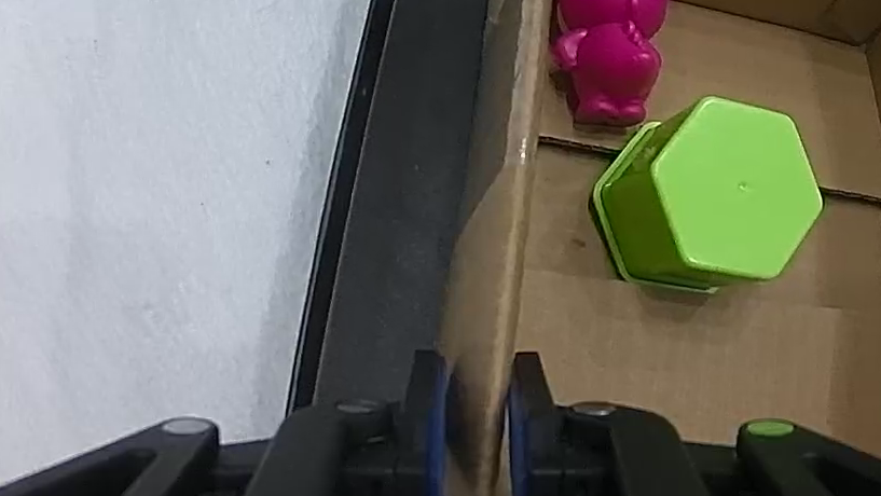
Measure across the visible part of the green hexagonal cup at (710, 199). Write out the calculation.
Actual size: about 6.0 cm
Endpoints: (606, 244), (808, 157)
Size in the image = sqrt((808 - 606)^2 + (244 - 157)^2) = 220 px
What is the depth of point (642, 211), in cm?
20.3
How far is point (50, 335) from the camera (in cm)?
21.5
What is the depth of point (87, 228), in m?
0.230
